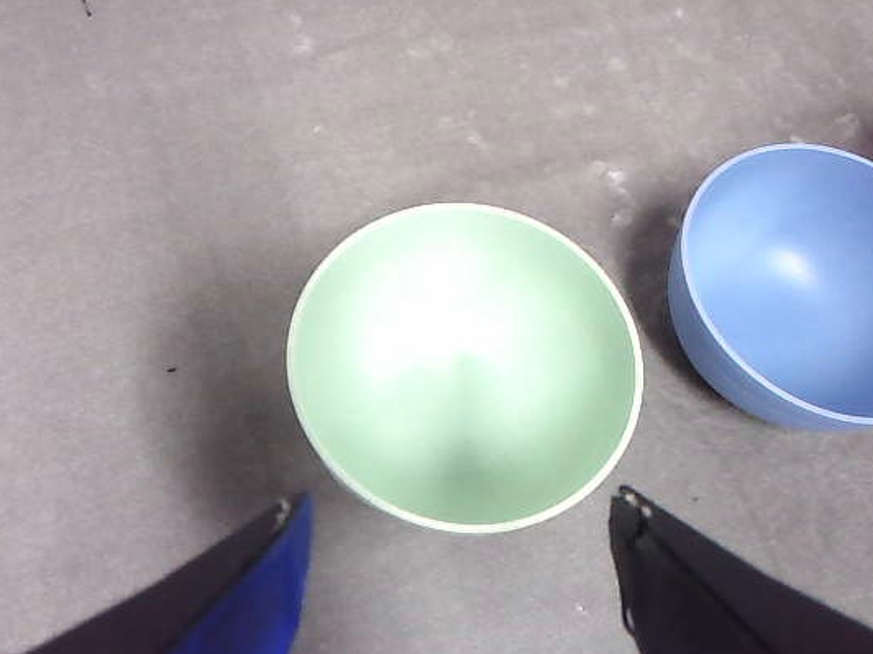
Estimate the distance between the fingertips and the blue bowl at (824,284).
365 mm.
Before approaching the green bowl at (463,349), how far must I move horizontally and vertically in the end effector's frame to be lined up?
Left: 1 mm; down: 59 mm.
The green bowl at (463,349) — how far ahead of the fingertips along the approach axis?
263 mm.
